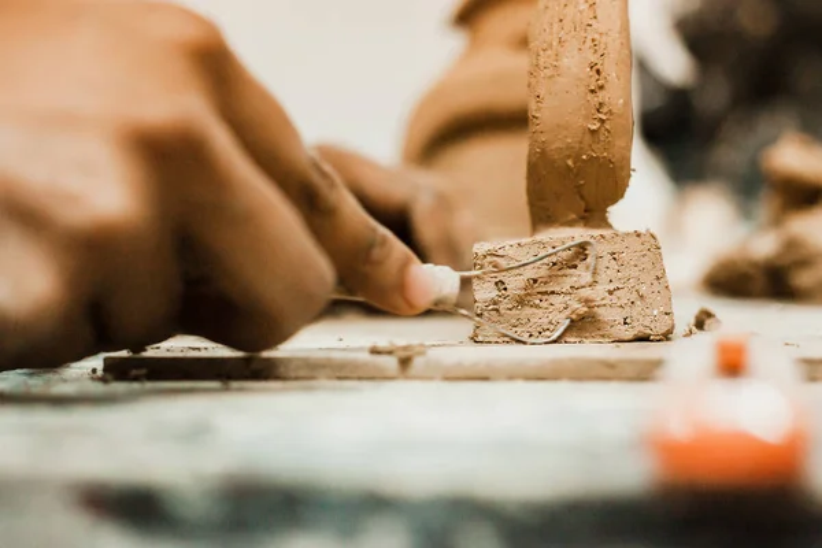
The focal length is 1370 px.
How distant is the clay crumb at [400, 354] from the clay tool at [456, 278], in meters? Reply in plain English. Answer: The clay tool at [456, 278] and the clay crumb at [400, 354] sit about 0.055 m from each other.
Depth reading at the clay tool at [456, 278], in meters? Reply in plain English. Answer: The clay tool at [456, 278] appears at a camera distance of 0.435 m.
From the camera's point of view, which is nearer: the clay block or the clay crumb at [400, 354]? Reply in plain English. Answer: Of the clay block and the clay crumb at [400, 354], the one in front from the camera's view is the clay crumb.
Depth of the spot at [293, 363] from the viewer, in meters? Reply in plain English. Answer: Looking through the camera, the spot at [293, 363] is about 0.388 m away.
